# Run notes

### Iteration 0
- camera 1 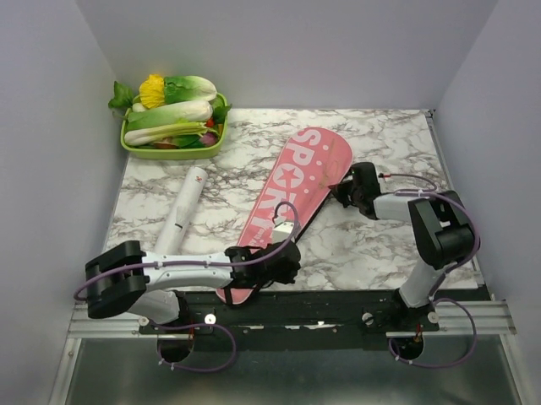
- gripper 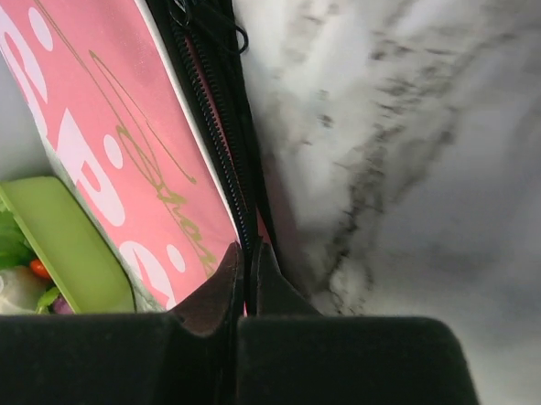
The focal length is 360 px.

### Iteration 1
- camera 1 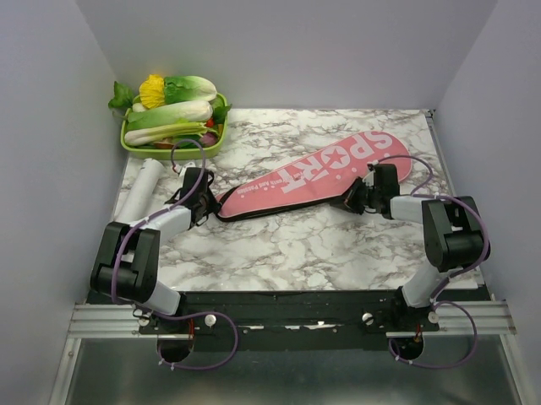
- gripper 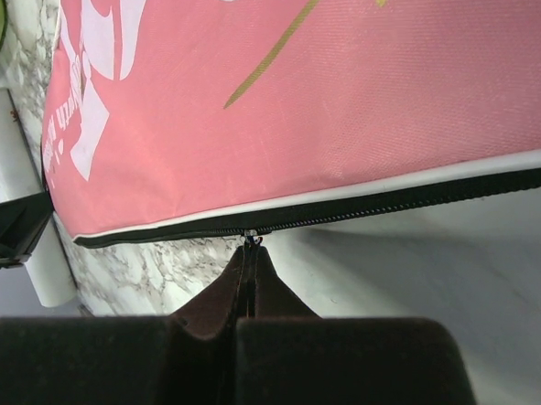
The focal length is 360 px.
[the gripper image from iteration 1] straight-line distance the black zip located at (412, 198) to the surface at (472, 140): 1.9 cm
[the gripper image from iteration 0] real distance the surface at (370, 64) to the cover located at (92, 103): 15.4 cm
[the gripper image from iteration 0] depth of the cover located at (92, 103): 18.7 cm
